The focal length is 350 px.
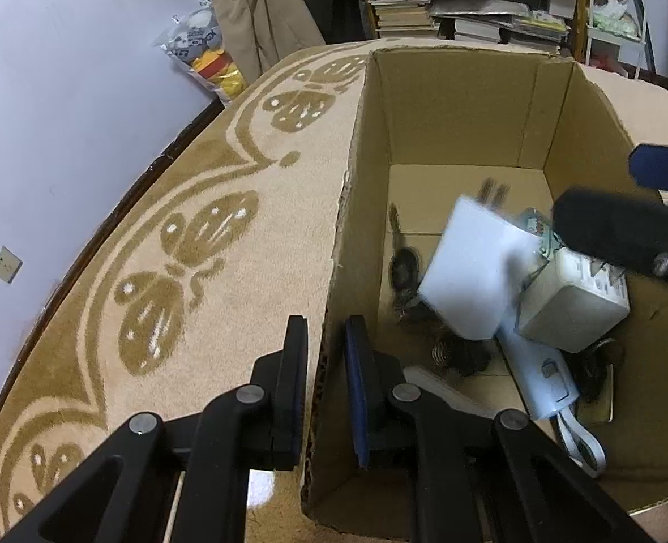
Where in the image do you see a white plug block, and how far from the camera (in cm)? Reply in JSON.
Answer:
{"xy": [476, 286], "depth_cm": 16.0}

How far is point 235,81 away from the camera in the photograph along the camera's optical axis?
0.977 meters

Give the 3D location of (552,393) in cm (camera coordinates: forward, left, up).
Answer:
(14.8, -11.3, -6.6)

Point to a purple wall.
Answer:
[17,65]

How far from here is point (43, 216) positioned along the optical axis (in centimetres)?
74.9

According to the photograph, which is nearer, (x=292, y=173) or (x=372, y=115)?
(x=372, y=115)

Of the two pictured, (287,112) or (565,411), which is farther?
(287,112)

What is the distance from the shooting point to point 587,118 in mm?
158

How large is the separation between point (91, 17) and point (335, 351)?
1147mm

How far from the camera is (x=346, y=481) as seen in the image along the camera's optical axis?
136 mm

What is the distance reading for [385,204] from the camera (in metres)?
0.242

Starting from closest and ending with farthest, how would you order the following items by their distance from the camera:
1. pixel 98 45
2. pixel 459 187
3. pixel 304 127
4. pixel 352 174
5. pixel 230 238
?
pixel 352 174 → pixel 459 187 → pixel 230 238 → pixel 304 127 → pixel 98 45

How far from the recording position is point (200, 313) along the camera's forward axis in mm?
257

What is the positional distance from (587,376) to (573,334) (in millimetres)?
30

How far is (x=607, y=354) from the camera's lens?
14.1cm

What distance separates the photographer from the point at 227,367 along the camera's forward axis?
0.227m

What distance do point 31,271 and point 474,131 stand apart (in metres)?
1.142

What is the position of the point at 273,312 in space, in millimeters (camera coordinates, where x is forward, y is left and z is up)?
(242, 42, -29)

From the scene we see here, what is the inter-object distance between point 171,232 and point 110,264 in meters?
0.083

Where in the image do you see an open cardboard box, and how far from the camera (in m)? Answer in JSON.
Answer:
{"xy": [459, 110], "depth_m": 0.215}
